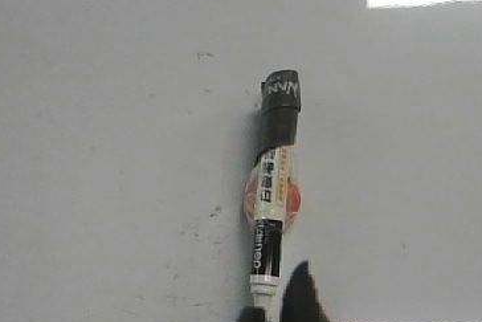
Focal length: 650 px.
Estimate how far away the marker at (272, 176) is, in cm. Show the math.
Actual size ≈ 11.9 cm
Opposite edges: (271, 302), (274, 72)
Size in pixels = √((274 - 271)² + (302 - 72)²) = 230 px
Distance from the camera = focal length × actual size / size in pixels = 650 × 11.9 / 230 = 33.6 cm
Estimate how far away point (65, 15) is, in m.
0.377
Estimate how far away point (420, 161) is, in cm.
35.6
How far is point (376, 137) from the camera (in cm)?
36.0
